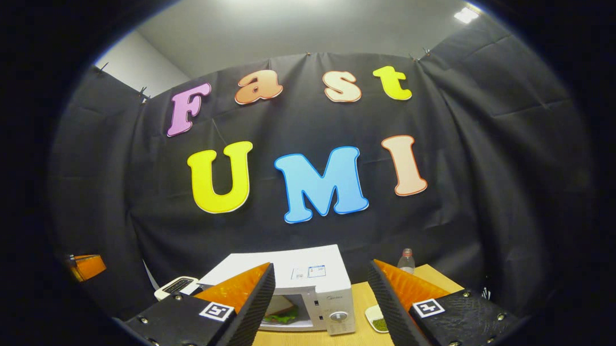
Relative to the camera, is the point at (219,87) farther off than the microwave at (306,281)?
Yes.
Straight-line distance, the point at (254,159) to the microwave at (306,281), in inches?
21.3 in.
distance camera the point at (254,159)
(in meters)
0.710 m.
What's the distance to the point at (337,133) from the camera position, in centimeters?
74.6 cm.
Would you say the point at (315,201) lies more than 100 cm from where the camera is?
No.
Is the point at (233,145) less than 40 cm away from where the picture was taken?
No.
